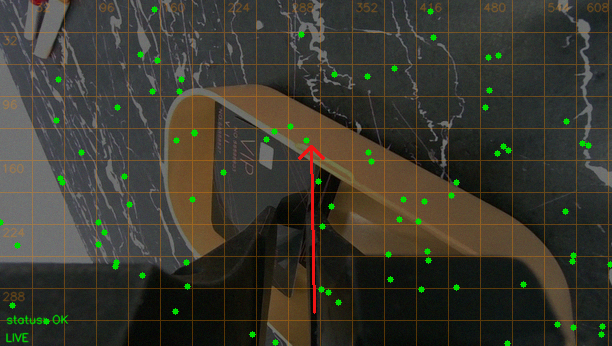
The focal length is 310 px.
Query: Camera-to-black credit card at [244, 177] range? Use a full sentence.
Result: Measured from the camera, the black credit card at [244, 177] is 0.161 metres away.
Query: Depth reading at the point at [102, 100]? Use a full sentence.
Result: In camera coordinates, the point at [102, 100] has a depth of 0.307 metres.
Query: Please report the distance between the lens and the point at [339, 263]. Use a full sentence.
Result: The point at [339, 263] has a depth from the camera of 0.079 metres.
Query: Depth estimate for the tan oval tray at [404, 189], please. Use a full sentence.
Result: Looking through the camera, the tan oval tray at [404, 189] is about 0.103 metres away.
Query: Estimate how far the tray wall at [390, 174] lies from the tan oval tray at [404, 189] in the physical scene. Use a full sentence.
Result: The tray wall at [390, 174] lies at a distance from the tan oval tray at [404, 189] of about 0.008 metres.
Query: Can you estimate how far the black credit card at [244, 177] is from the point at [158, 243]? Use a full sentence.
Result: Measured in 3D, the distance from the point at [158, 243] to the black credit card at [244, 177] is 0.221 metres.
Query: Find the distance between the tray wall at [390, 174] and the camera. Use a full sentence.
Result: Measured from the camera, the tray wall at [390, 174] is 0.109 metres away.
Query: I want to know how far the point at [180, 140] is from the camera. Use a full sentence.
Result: The camera sees the point at [180, 140] at a depth of 0.168 metres.
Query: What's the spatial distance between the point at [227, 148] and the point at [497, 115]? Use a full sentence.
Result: Going straight from the point at [227, 148] to the point at [497, 115] covers 0.120 metres.
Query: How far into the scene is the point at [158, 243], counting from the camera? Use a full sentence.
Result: From where the picture was taken, the point at [158, 243] is about 0.330 metres away.
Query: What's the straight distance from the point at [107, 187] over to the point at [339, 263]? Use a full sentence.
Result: The point at [339, 263] lies at a distance from the point at [107, 187] of about 0.386 metres.
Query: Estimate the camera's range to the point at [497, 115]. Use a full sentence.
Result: Along the camera's viewing axis, the point at [497, 115] is 0.108 metres out.
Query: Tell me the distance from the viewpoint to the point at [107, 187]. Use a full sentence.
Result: The distance between the lens and the point at [107, 187] is 0.374 metres.
